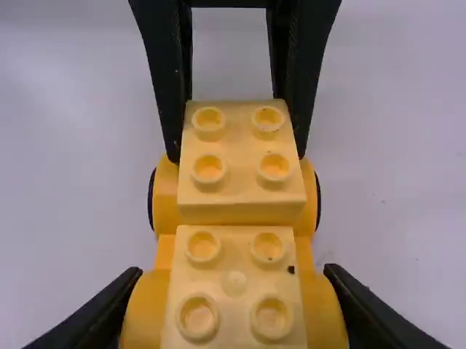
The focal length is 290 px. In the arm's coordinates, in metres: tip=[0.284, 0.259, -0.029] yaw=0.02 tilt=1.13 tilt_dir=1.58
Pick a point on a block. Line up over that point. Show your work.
Block: at (240, 178)
Spot straight below the gripper: (235, 282)
Offset right in the image ~ 0.000 m
Offset up in the image ~ 0.017 m
Image right, in the arm's axes = (cos(yaw), sin(yaw)) = (cos(0.02), sin(0.02)) = (1.000, 0.020)
Image up, in the arm's axes = (-sin(yaw), cos(yaw)) = (-0.020, 1.000)
Move = offset right * image right + offset up * image up = 0.000 * (1.000, 0.020) + 0.017 * (-0.020, 1.000) = (0.000, 0.017) m
Target = tip + move = (0.284, 0.259) + (0.000, 0.017) = (0.284, 0.276) m
Distance to move = sqrt(0.000**2 + 0.017**2) = 0.017 m
Lined up before the move (within 0.02 m)? 0.017 < 0.02, so yes
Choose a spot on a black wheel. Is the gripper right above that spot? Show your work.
Black wheel: at (153, 176)
Spot straight below the gripper: (235, 282)
Offset right in the image ~ -0.030 m
Offset up in the image ~ 0.034 m
Image right, in the arm's axes = (cos(yaw), sin(yaw)) = (cos(0.02), sin(0.02)) = (1.000, 0.020)
Image up, in the arm's axes = (-sin(yaw), cos(yaw)) = (-0.020, 1.000)
Move = offset right * image right + offset up * image up = -0.030 * (1.000, 0.020) + 0.034 * (-0.020, 1.000) = (-0.031, 0.033) m
Target = tip + move = (0.284, 0.259) + (-0.031, 0.033) = (0.253, 0.292) m
Distance to move = sqrt((-0.031)**2 + 0.033**2) = 0.045 m
Lined up (within 0.02 m)? 0.045 >= 0.02, so no
